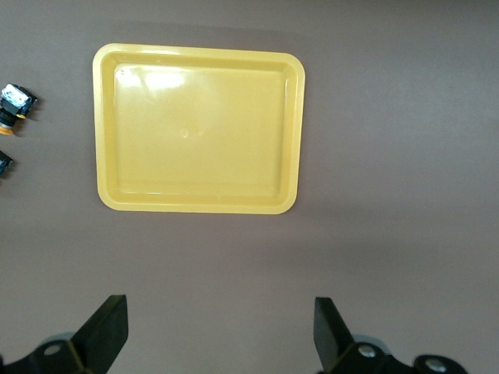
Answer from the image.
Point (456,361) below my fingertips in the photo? Yes
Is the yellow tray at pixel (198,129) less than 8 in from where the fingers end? No
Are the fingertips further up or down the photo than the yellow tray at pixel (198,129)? Down
